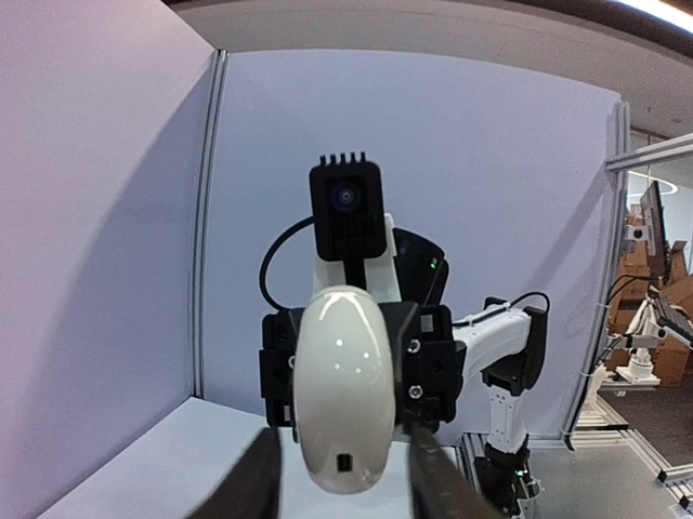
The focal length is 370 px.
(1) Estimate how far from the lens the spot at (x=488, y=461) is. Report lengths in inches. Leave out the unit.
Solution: 24.5
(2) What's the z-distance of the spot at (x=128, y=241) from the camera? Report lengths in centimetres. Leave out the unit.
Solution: 64.2
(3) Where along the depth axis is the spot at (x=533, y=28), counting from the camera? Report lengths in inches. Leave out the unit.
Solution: 79.3
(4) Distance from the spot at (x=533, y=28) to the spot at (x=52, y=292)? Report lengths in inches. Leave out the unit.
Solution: 113.8
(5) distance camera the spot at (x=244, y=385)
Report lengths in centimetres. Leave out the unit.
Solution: 93.1
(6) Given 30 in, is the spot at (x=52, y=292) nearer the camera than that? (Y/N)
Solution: Y
